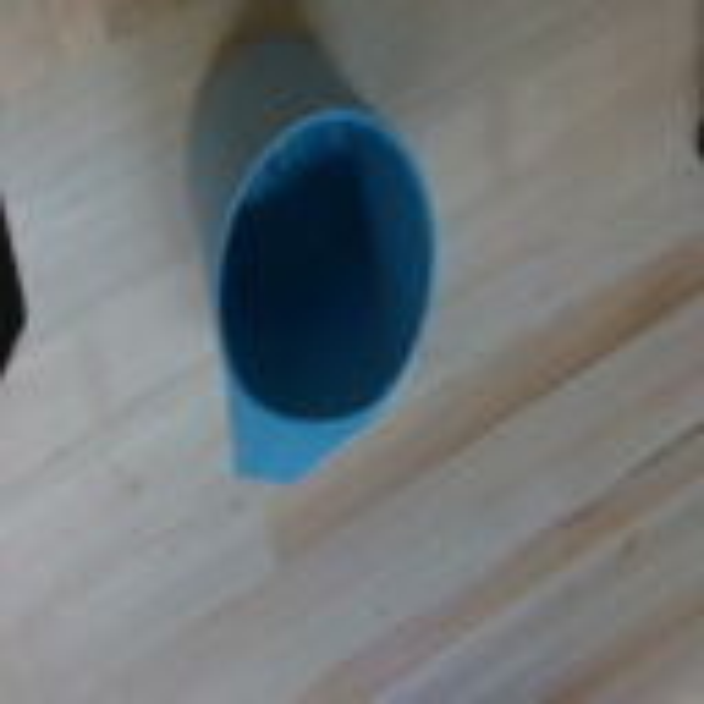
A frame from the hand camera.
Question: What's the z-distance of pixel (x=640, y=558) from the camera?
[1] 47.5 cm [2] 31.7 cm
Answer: 1

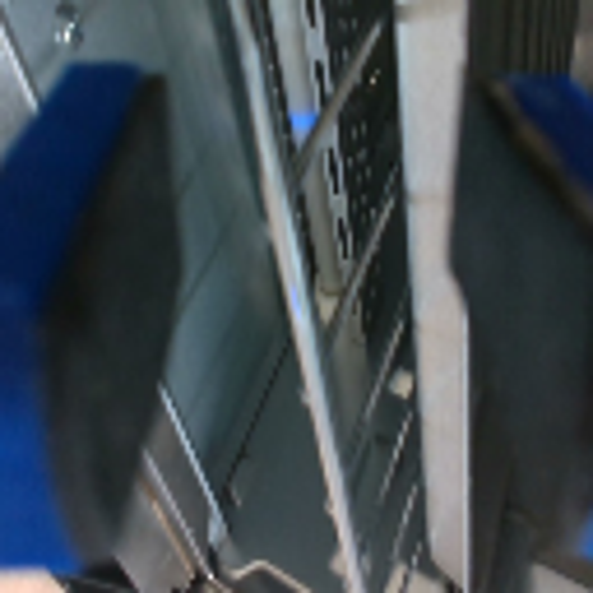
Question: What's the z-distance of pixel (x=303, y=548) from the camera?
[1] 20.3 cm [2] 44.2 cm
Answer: 1

